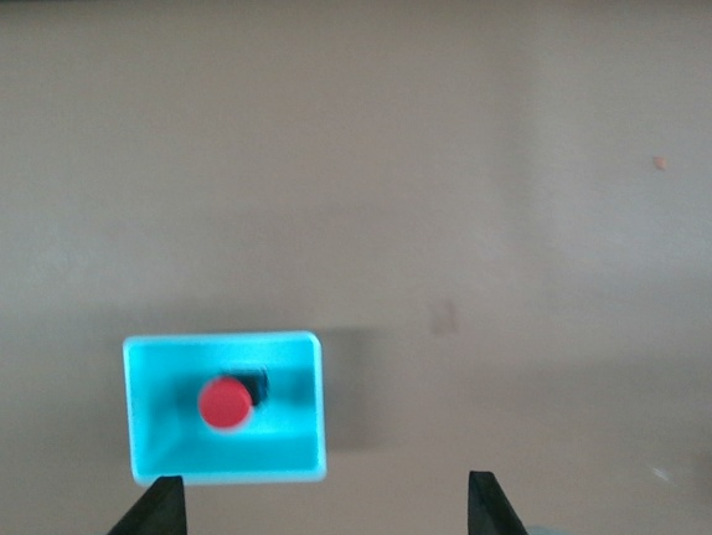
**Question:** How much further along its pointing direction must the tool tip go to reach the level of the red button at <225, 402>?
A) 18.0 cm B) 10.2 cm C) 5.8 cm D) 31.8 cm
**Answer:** A)

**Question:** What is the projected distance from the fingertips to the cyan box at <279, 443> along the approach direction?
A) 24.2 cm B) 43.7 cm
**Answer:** A)

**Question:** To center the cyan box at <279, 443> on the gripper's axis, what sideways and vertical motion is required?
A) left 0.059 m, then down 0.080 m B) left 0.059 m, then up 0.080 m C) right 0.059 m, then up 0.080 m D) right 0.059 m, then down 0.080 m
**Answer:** A)

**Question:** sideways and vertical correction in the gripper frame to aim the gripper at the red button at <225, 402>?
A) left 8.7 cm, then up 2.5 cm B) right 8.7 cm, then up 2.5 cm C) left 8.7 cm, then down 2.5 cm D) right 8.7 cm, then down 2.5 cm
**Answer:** C)

